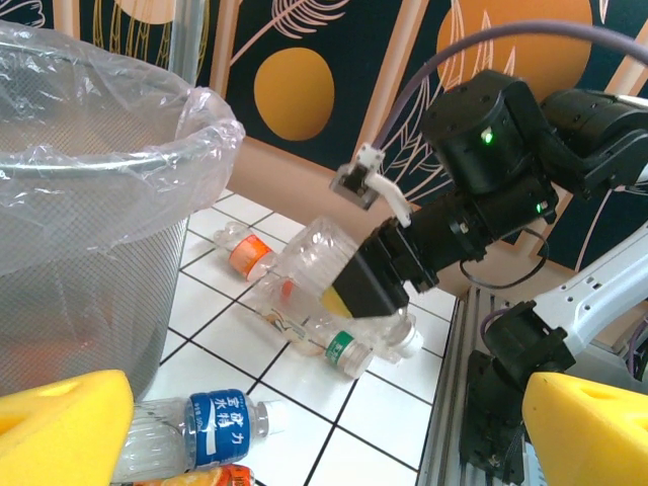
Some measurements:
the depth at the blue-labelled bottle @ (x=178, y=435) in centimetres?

34.4

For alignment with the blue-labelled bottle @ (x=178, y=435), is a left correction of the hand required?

Yes

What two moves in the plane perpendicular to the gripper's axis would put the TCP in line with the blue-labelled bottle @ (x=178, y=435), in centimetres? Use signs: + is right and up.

[-12.6, -22.8]

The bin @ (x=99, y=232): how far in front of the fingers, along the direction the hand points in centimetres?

14.0

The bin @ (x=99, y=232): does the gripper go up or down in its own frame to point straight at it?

down

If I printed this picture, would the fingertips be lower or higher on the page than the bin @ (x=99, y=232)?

Lower

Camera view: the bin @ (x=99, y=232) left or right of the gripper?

left

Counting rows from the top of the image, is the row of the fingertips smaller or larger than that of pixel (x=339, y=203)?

Larger

